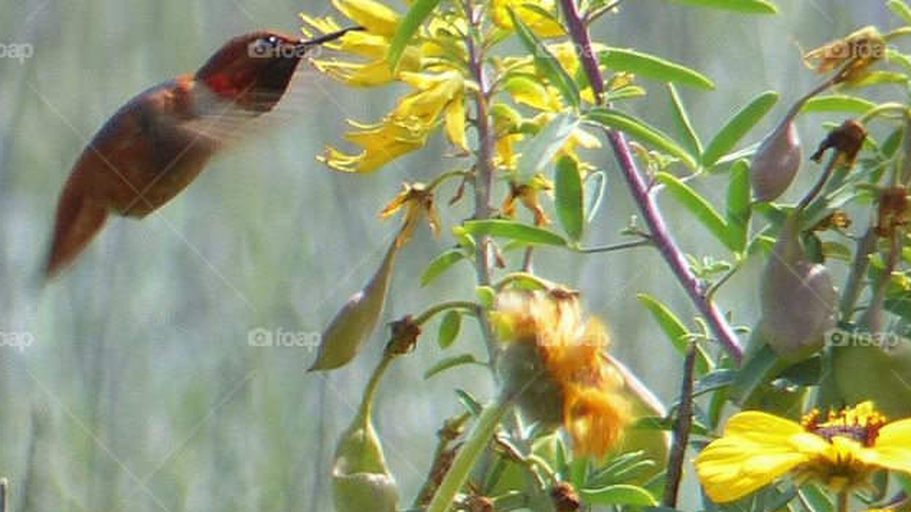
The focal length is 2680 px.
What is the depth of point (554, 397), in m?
0.492
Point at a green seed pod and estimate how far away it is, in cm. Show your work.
Location: (794, 299)
Edges: (790, 221), (799, 356)
Apparent size = √((799 − 790)² + (356 − 221)²) = 135 px
True size ≈ 3.2 cm
Depth = focal length × true size / apparent size = 2680 × 3.2 / 135 = 63.5 cm
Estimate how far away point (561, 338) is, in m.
0.488
